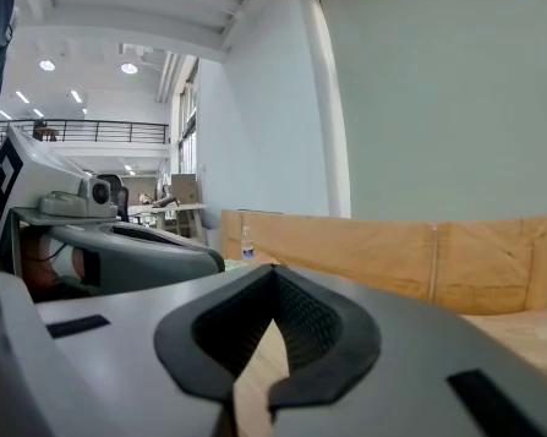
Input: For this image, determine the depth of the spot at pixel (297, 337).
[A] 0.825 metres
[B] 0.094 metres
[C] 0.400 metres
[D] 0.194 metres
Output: B
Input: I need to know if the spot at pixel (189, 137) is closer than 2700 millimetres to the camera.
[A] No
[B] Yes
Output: A
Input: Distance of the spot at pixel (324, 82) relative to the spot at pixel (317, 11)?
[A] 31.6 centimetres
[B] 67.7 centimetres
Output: B
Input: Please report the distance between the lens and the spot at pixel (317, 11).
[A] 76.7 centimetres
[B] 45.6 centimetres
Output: A
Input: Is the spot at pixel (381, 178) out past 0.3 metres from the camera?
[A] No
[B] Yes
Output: B
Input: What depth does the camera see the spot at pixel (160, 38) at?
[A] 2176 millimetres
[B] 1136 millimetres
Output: B
